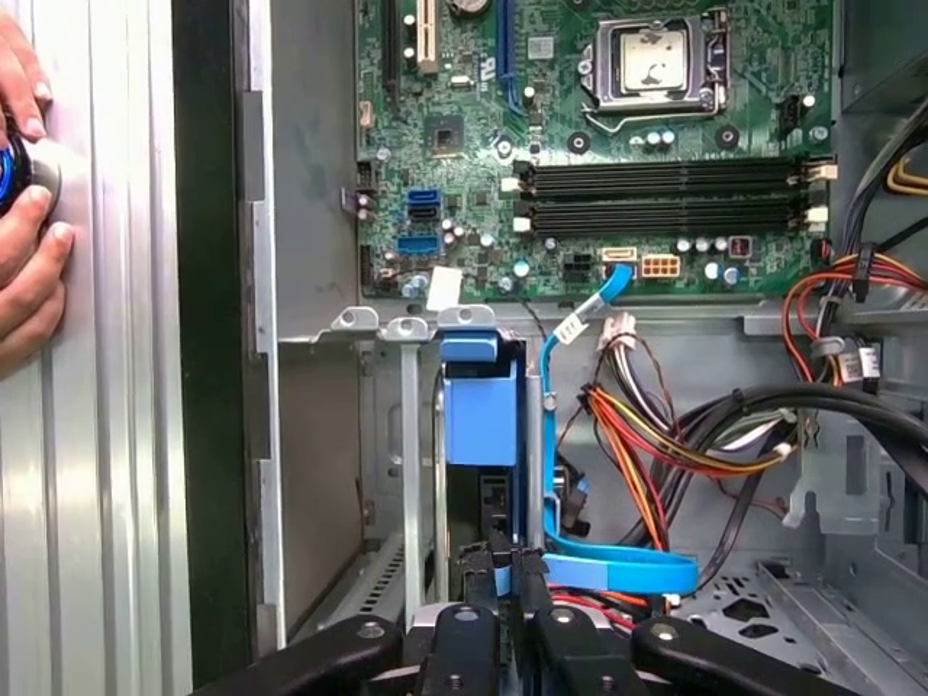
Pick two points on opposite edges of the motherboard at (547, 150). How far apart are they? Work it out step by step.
Physical span: about 24.9 cm
Opposite edges: (357, 150), (831, 150)
Span in the image = 831 - 357 = 474 px
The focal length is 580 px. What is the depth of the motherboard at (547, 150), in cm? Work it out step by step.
Distance from the camera = focal length * physical span / span in the image = 580 * 24.9 / 474 = 30.5 cm
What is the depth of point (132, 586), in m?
0.366
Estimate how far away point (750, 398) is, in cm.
25.5
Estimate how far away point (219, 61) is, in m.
0.163
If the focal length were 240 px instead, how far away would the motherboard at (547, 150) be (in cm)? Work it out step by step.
Distance from the camera = focal length * physical span / span in the image = 240 * 24.9 / 474 = 12.6 cm
